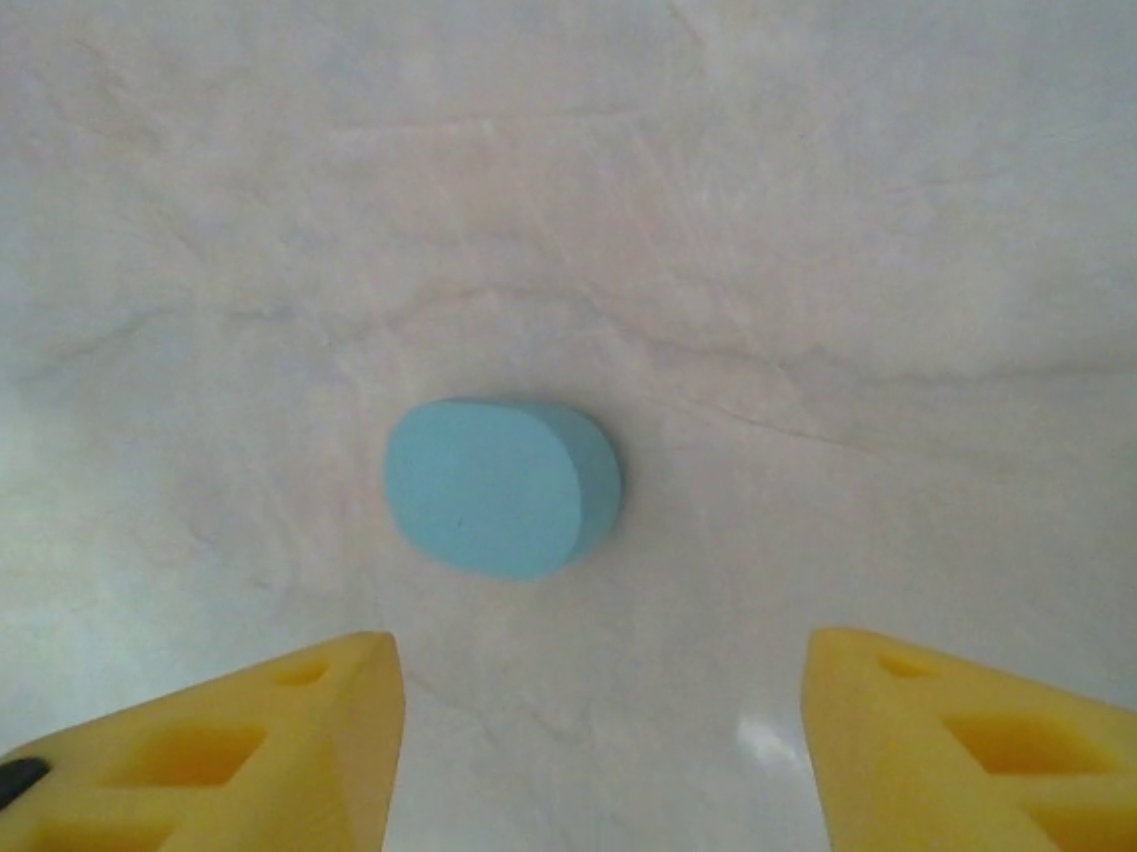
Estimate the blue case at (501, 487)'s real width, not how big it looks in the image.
0.041 meters
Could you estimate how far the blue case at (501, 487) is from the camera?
0.179 meters
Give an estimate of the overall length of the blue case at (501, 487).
0.060 meters
